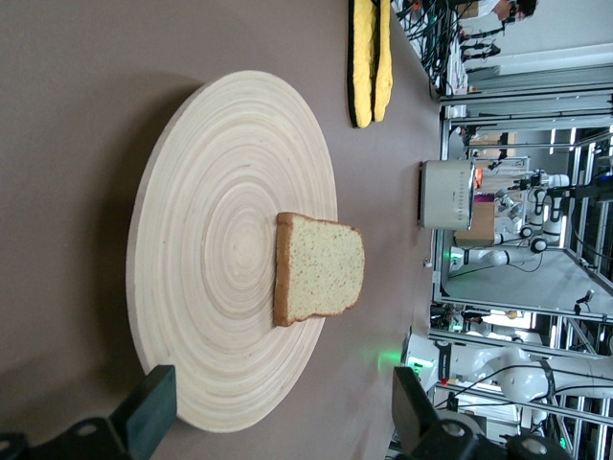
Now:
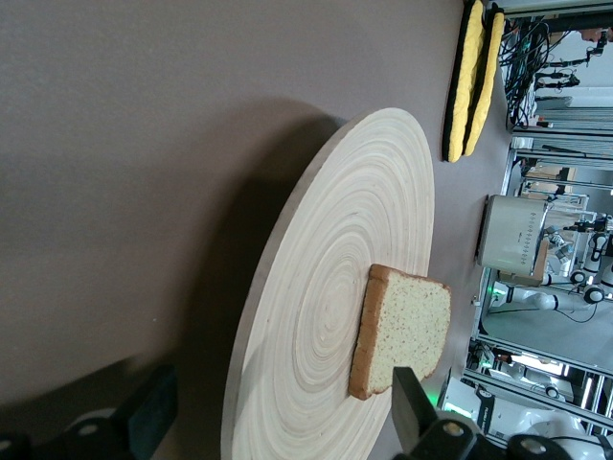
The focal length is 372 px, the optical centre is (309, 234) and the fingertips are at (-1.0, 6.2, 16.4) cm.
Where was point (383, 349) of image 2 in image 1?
[298, 283]
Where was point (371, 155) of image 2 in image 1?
[247, 113]
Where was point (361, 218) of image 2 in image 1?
[256, 171]
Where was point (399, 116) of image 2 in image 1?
[265, 78]
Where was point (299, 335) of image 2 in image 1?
[208, 266]
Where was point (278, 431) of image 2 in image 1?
[198, 343]
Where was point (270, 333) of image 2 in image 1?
[171, 255]
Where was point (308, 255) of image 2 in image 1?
[202, 196]
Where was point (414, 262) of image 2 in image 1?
[322, 210]
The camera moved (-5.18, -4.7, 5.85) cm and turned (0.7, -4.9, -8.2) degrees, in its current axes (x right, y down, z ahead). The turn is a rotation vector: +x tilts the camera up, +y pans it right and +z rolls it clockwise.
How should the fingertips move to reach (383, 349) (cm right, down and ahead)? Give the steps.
In image 1: (298, 283)
Lens distortion: small
Without the rotation = (298, 283) rotated by (-0.7, 4.9, 8.2) degrees = (323, 288)
Parallax in y = 288 − 349 = -61 px
Pixels from centre = 288 − 234 = 54 px
Depth = (focal length × move down − pixels from centre × move ahead) / parallax = (372 × (-4.7) − 54 × 5.85) / (-61) = (-1748.4 − 315.9) / (-61) = -2064.3 / (-61) = 33.8 cm
Right of the camera = (x − centre x) × depth / focal length = (383 − 309) × 33.8 / 372 = 6.7 cm
Down from the camera = (y − centre y) × depth / focal length = (349 − 234) × 33.8 / 372 = 10.4 cm
Offset = (right, down, depth) − fingertips = (6.7, 10.4, 33.8) − (-1.0, 6.2, 16.4) = (7.7, 4.2, 17.4) cm
Between the fingers? no
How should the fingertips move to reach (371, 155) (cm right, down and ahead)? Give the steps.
In image 1: (247, 113)
Lens distortion: small
Without the rotation = (247, 113) rotated by (-0.7, 4.9, 8.2) degrees = (297, 114)
Parallax in x = 297 − 371 = -74 px
Pixels from centre = 297 − 309 = -12 px
Depth = (focal length × move right − pixels from centre × move ahead) / parallax = (372 × (-5.18) − (-12) × 5.85) / (-74) = (-1926.96 − (-70.2)) / (-74) = -1856.76 / (-74) = 25.1 cm
Right of the camera = (x − centre x) × depth / focal length = (371 − 309) × 25.1 / 372 = 4.2 cm
Down from the camera = (y − centre y) × depth / focal length = (155 − 234) × 25.1 / 372 = -5.3 cm
Offset = (right, down, depth) − fingertips = (4.2, -5.3, 25.1) − (-1.0, 6.2, 16.4) = (5.2, -11.5, 8.7) cm
Between the fingers? no
